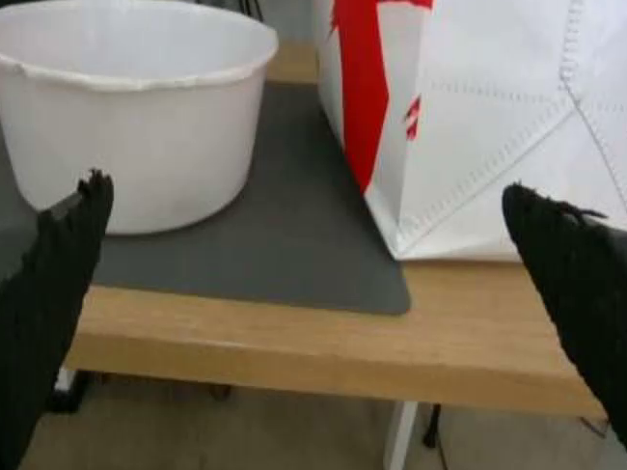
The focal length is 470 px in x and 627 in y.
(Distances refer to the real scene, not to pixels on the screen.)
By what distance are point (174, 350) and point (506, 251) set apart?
23.3 centimetres

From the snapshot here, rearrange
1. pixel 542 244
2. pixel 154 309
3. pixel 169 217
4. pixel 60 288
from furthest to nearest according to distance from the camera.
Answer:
1. pixel 169 217
2. pixel 154 309
3. pixel 542 244
4. pixel 60 288

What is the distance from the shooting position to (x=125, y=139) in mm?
276

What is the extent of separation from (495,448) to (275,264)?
1240 millimetres

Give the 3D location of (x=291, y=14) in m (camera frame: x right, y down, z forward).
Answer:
(-0.152, -1.134, 3.146)

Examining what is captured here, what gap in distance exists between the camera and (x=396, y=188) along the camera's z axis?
0.326m

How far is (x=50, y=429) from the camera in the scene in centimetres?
114.6

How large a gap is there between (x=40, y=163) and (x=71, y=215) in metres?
0.235

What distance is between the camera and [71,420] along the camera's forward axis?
1.179m

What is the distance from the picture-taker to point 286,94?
1.978 ft

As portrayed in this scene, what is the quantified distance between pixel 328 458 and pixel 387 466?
0.149m

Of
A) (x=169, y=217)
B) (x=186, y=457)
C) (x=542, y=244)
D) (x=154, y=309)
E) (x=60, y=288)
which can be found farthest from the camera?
(x=186, y=457)

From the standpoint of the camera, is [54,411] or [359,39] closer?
[359,39]

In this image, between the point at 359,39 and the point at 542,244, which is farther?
the point at 359,39

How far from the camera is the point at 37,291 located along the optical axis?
0.269 feet

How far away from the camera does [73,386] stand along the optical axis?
1202 mm

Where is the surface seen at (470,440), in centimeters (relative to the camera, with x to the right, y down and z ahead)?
(43.0, 42.5, 137.3)

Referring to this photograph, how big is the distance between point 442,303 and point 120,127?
8.76 inches

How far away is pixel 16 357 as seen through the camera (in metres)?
0.076

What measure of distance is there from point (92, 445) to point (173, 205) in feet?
3.386

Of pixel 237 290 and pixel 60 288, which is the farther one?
pixel 237 290

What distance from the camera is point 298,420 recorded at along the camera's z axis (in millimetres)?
1322

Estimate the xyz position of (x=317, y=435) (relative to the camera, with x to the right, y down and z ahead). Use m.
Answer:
(0.008, 0.405, 1.299)
